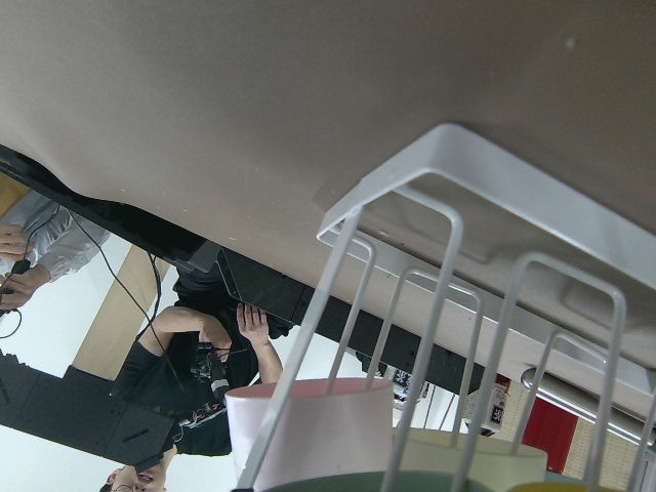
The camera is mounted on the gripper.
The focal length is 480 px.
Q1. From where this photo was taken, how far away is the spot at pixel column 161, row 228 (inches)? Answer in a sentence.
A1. The z-distance from the camera to the spot at pixel column 161, row 228 is 22.2 inches.

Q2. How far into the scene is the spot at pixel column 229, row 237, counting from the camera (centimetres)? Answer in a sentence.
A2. Measured from the camera, the spot at pixel column 229, row 237 is 45.7 centimetres away.

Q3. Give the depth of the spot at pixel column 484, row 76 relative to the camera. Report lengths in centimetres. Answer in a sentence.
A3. The estimated depth of the spot at pixel column 484, row 76 from the camera is 10.3 centimetres.

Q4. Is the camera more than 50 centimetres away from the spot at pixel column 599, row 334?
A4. No.

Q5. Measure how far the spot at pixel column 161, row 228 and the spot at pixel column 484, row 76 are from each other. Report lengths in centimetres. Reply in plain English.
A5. Straight-line distance, the spot at pixel column 161, row 228 to the spot at pixel column 484, row 76: 51.6 centimetres.

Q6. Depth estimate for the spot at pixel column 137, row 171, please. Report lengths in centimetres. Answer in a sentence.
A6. From the lens, the spot at pixel column 137, row 171 is about 34.0 centimetres away.

